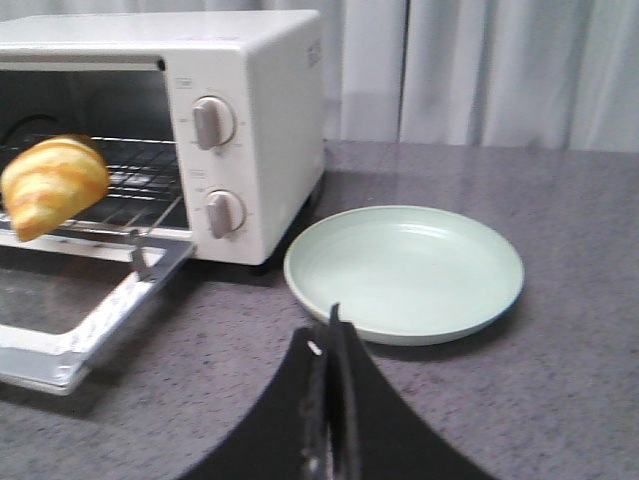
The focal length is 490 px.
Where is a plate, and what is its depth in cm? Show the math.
Position in the image: (417, 275)
Edges: (285, 275), (523, 275)
Size in pixels = 523 - 285 = 238 px
True size: about 19.3 cm
Depth = focal length * true size / size in pixels = 490 * 19.3 / 238 = 39.7 cm
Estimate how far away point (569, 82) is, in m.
0.657
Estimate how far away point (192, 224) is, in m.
0.416
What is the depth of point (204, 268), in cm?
46.8
